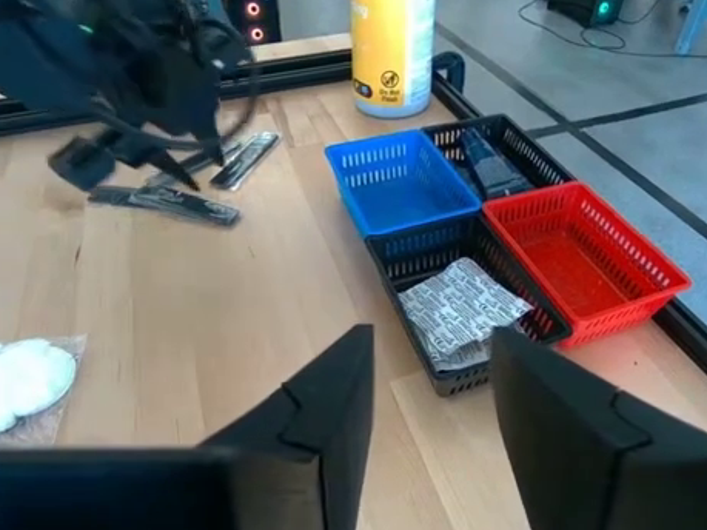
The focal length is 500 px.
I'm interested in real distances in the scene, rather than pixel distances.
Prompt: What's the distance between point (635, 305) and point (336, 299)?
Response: 9.7 inches

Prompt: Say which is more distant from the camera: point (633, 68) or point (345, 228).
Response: point (633, 68)

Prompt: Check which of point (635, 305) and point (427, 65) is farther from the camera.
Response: point (427, 65)

